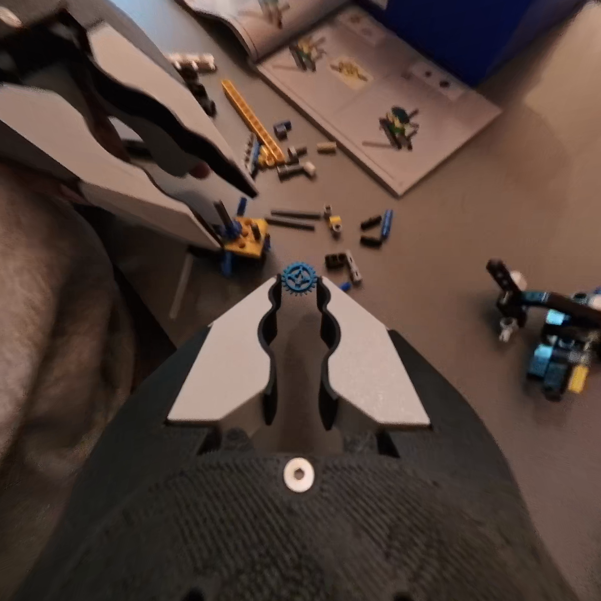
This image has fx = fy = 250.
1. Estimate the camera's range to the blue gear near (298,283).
roughly 151 millimeters
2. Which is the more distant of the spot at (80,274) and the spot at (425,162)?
the spot at (425,162)
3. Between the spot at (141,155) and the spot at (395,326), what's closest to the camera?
the spot at (395,326)
